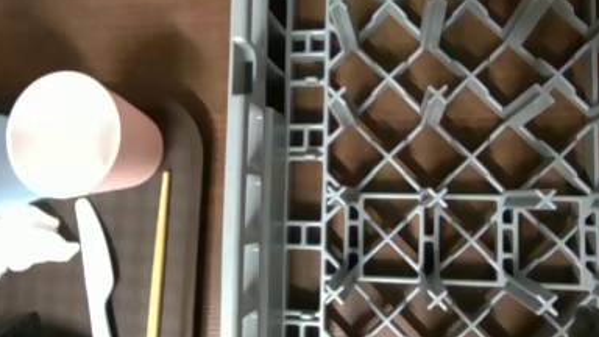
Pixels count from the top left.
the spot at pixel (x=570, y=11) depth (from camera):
32cm
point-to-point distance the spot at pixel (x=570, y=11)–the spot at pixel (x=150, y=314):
36cm
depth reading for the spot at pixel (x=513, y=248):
32cm
